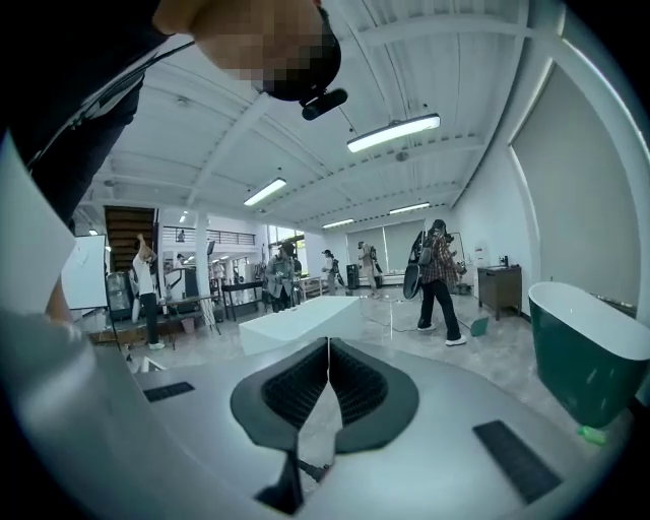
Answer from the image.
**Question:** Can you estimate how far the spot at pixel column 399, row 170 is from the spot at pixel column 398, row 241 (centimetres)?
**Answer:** 263 centimeters

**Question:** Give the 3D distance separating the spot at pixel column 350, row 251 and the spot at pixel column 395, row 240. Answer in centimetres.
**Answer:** 166 centimeters

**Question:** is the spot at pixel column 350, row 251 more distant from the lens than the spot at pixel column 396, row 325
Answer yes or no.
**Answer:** yes

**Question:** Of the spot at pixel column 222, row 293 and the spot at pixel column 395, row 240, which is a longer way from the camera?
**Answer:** the spot at pixel column 395, row 240

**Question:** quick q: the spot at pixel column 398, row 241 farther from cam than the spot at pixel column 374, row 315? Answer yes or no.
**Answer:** yes

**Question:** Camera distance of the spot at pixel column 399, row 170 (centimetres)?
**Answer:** 279 centimeters

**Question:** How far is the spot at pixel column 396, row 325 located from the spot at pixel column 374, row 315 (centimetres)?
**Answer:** 67 centimeters

